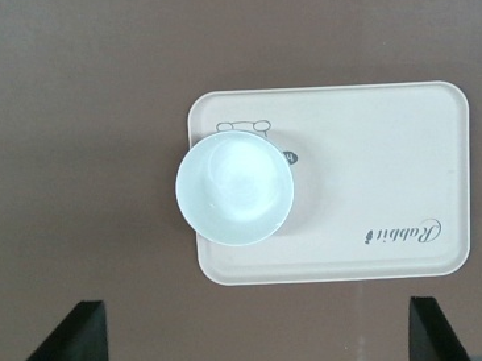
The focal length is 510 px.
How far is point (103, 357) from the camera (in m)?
0.148
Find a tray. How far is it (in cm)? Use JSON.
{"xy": [395, 189], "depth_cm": 56.9}
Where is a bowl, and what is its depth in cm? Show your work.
Pixel: (237, 189)
Edge pixels: (175, 188), (293, 188)
Size in pixels = 293 - 175 = 118 px
Actual size: about 12.0 cm
Depth = focal length * actual size / size in pixels = 510 * 12.0 / 118 = 51.9 cm
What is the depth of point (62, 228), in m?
0.580
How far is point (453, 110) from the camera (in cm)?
55.8
